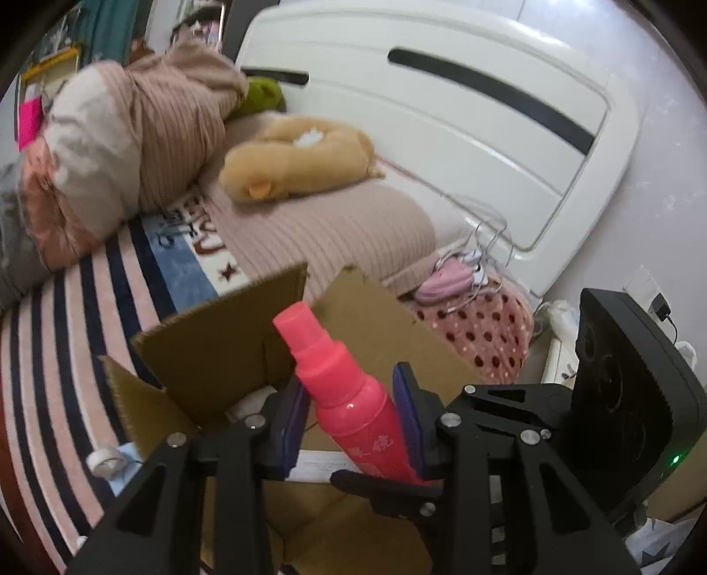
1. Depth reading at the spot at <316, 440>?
24.5 centimetres
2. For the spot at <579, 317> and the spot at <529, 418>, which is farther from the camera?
The spot at <529, 418>
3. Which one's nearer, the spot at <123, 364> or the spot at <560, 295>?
The spot at <123, 364>
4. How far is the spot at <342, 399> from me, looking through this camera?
9.4 centimetres
